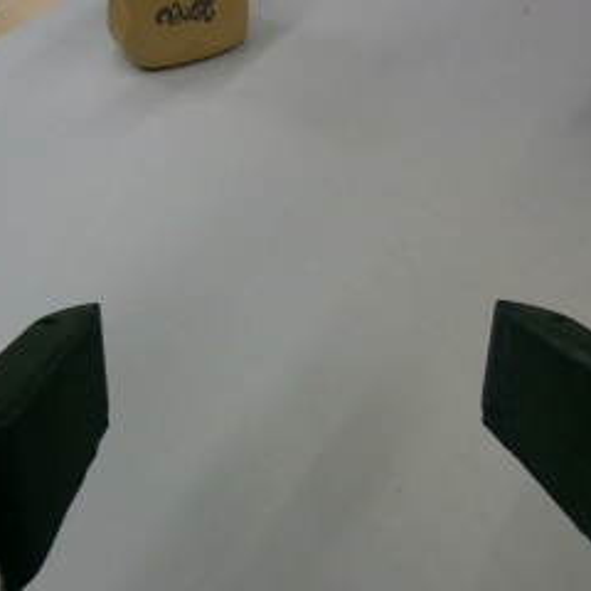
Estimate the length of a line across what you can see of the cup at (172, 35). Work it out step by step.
True size ≈ 7.9 cm
Endpoints: (112, 35), (245, 35)
Apparent size = 245 - 112 = 133 px
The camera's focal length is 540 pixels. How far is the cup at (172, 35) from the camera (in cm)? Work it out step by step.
Distance from the camera = focal length · true size / apparent size = 540 · 7.9 / 133 = 32.1 cm
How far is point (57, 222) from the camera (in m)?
0.258
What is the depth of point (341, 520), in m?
0.171
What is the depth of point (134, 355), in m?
0.213
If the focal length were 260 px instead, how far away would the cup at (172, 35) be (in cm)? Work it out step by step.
Distance from the camera = focal length · true size / apparent size = 260 · 7.9 / 133 = 15.4 cm
